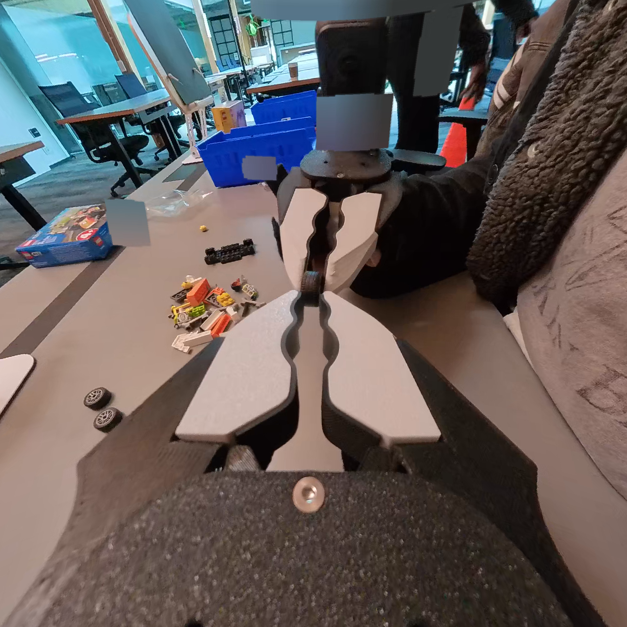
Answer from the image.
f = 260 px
farther target (point (446, 358), point (324, 189)):
Point (446, 358)
point (427, 300)–point (556, 73) distance:
20.1 cm
distance from point (94, 324) to point (74, 395):
11.7 cm
greater camera distance (point (94, 324), point (427, 300)):
Point (94, 324)
point (107, 91) distance to camera:
459.3 cm
spatial distance point (446, 358) to point (107, 91):
693.3 cm
nearest to cam (point (556, 73)|point (74, 395)):
Point (556, 73)
